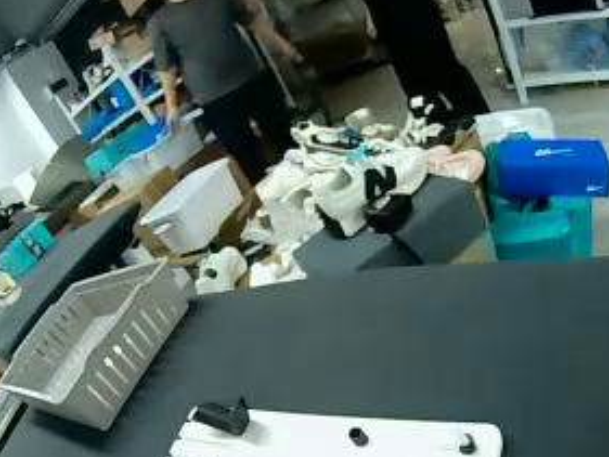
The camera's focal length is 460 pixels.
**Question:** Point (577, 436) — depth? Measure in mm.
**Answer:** 225 millimeters

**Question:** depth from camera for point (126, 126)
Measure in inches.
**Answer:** 178.1 inches

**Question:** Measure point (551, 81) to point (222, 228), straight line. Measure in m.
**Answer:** 2.294 meters

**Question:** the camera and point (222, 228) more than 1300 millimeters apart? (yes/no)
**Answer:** yes

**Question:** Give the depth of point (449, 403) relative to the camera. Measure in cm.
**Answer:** 29.7 centimeters

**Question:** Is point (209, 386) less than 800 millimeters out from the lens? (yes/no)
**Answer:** yes

